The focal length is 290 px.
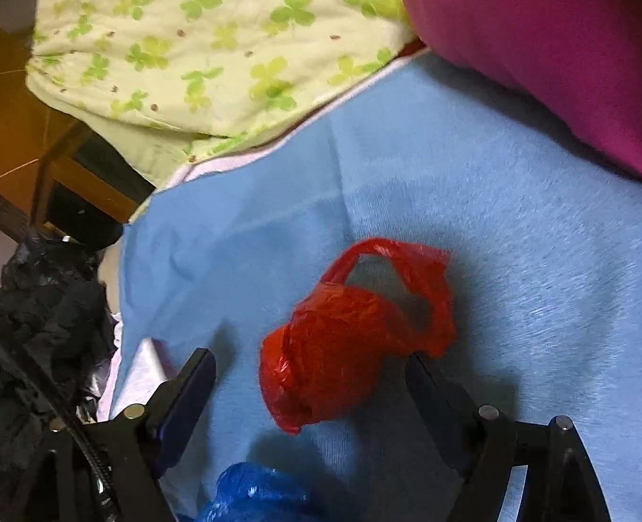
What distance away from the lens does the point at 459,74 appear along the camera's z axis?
0.815 ft

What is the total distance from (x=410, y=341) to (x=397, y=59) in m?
0.48

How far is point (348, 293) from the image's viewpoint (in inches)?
5.04

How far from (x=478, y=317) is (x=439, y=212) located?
0.255ft

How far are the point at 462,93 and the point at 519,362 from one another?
0.25 metres

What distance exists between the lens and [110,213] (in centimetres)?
73.5

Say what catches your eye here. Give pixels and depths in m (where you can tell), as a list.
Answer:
- black bag [32, 317]
- crumpled red plastic bag [340, 346]: 0.119 m

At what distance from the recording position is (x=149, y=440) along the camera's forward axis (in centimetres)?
6.0

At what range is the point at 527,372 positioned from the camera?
0.337 feet

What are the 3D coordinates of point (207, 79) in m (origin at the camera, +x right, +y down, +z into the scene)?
(-0.241, -0.397, 0.508)

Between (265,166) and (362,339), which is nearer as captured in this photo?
(362,339)

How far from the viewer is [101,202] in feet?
2.28

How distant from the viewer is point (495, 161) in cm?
17.0

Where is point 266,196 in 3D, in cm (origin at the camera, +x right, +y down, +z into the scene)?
(-6.7, -8.0, 34.9)

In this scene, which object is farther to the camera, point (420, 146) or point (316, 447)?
point (420, 146)

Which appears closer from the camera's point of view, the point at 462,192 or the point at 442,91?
the point at 462,192

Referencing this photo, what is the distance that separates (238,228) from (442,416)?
32.1 cm

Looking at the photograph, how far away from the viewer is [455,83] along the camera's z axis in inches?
9.65
